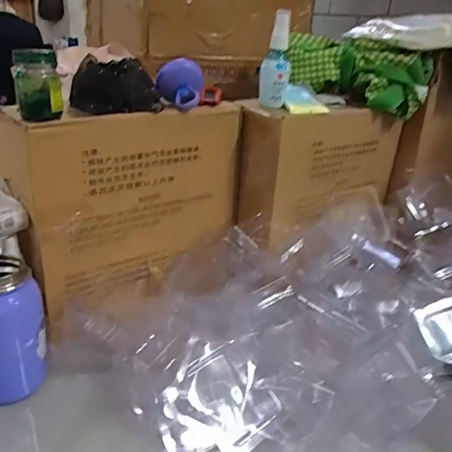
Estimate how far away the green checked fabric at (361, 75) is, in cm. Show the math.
Opposite edges: (287, 52), (428, 85)
Actual span ~ 21.6 cm
Apparent span = sqrt((428 - 287)**2 + (85 - 52)**2) = 145 px
Focal length ~ 460 px
Distance from the camera = focal length * actual span / apparent span = 460 * 21.6 / 145 = 68.5 cm
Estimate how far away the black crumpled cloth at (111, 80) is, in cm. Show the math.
Opposite edges: (69, 97), (163, 105)
Actual span ~ 10.9 cm
Apparent span = sqrt((163 - 69)**2 + (105 - 97)**2) = 94 px
Distance from the camera = focal length * actual span / apparent span = 460 * 10.9 / 94 = 53.3 cm
